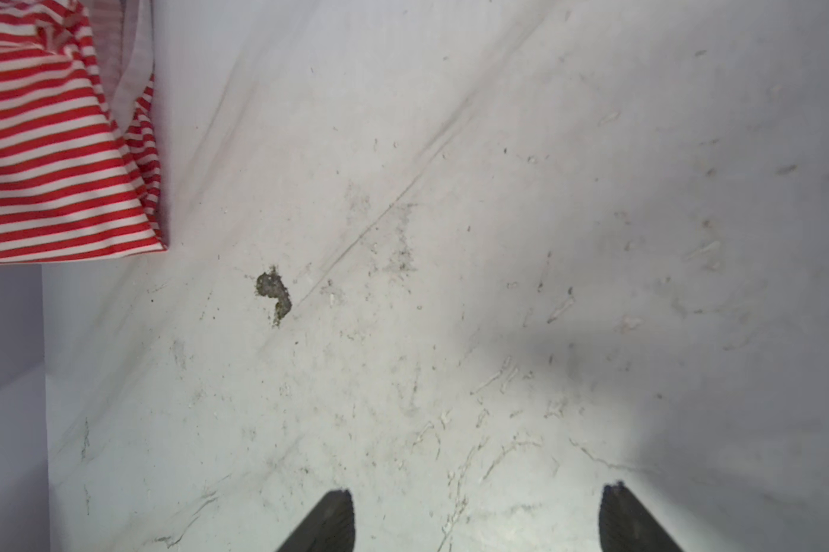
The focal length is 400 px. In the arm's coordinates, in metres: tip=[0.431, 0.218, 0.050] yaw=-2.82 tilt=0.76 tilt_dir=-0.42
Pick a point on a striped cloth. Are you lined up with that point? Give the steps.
Striped cloth: at (34, 184)
Where the gripper would land if it went straight down: (534, 466)
Offset right in the image: about -0.336 m
Offset up in the image: about 0.115 m
Image right, in the arm's axes = (cos(yaw), sin(yaw)) = (cos(-2.82), sin(-2.82)) = (-0.949, -0.316)
Image up, in the arm's axes = (-sin(yaw), cos(yaw)) = (0.316, -0.949)
Move = offset right * image right + offset up * image up = -0.336 * (-0.949, -0.316) + 0.115 * (0.316, -0.949) = (0.355, -0.003) m
Target = tip + move = (0.431, 0.218) + (0.355, -0.003) = (0.786, 0.215) m
Length of the move = sqrt(0.355^2 + (-0.003)^2) = 0.355 m
Lined up (within 0.02 m)? 0.355 >= 0.02, so no
